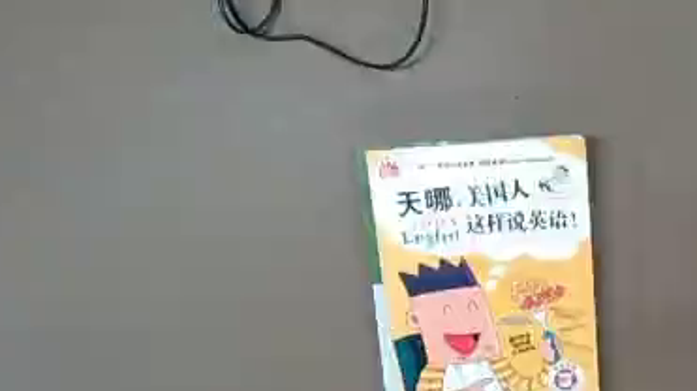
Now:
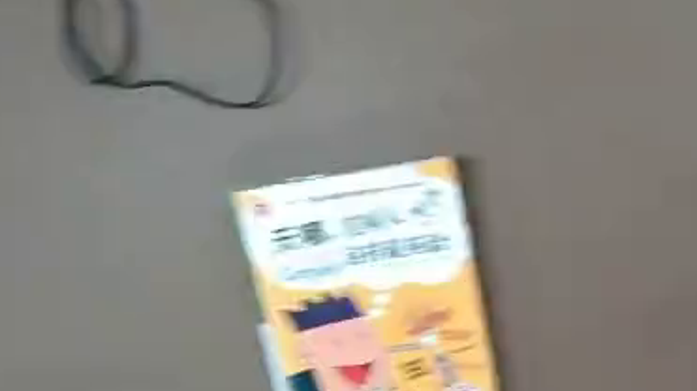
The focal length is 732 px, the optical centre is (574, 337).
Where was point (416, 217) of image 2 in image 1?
[541, 191]
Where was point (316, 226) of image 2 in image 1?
[442, 192]
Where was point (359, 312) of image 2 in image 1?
[474, 282]
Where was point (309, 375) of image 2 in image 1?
[416, 339]
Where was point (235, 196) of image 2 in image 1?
[364, 154]
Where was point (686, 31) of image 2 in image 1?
out of view
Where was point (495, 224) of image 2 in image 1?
[615, 207]
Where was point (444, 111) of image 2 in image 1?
[578, 90]
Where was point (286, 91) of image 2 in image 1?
[423, 55]
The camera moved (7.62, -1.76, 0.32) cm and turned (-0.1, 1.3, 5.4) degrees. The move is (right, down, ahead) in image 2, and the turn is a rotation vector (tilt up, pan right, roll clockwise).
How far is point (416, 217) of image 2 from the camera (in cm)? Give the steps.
Match in image 1: (541, 191)
Lens distortion: small
Corrected for the turn = (541, 191) rotated by (0.1, -1.3, -5.4) degrees = (511, 194)
Parallax in x = 511 - 416 = 95 px
Pixels from centre = 511 - 574 = -63 px
Depth = (focal length * move right - pixels from centre * move ahead) / parallax = (732 * 7.62 - (-63) * 0.32) / 95 = (5577.84 - (-20.16)) / 95 = 5598 / 95 = 58.9 cm
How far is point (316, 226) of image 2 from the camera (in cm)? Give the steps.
Match in image 1: (442, 192)
Lens distortion: small
Corrected for the turn = (442, 192) rotated by (0.1, -1.3, -5.4) degrees = (412, 204)
Parallax in x = 412 - 316 = 96 px
Pixels from centre = 412 - 574 = -162 px
Depth = (focal length * move right - pixels from centre * move ahead) / parallax = (732 * 7.62 - (-162) * 0.32) / 96 = (5577.84 - (-51.84)) / 96 = 5629.68 / 96 = 58.6 cm
